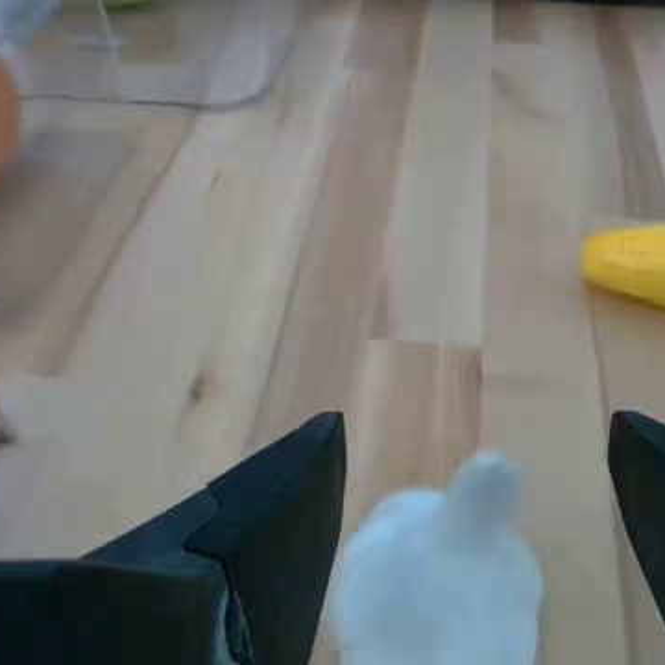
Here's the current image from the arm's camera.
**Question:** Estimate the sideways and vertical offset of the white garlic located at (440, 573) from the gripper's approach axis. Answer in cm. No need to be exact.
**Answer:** left: 1 cm and down: 4 cm

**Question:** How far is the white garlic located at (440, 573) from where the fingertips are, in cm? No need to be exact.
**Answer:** 5 cm

